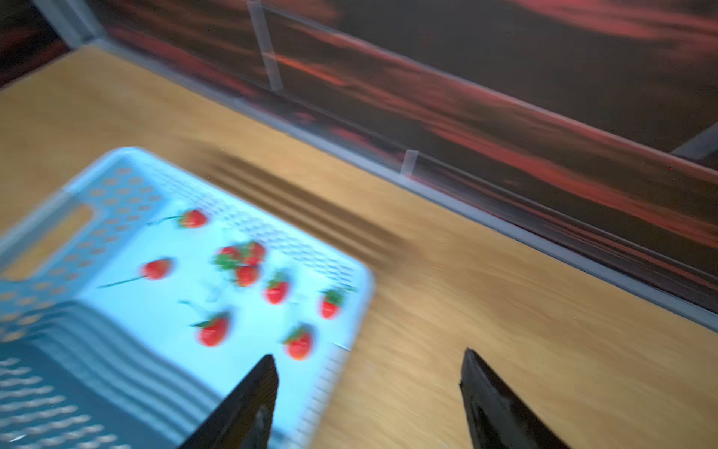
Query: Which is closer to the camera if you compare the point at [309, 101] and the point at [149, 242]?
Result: point at [149, 242]
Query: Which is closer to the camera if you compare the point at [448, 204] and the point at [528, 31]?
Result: point at [528, 31]
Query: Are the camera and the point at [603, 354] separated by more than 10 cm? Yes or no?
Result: yes
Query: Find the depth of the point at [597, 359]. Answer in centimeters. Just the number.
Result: 28.8
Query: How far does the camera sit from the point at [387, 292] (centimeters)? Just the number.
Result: 30.3
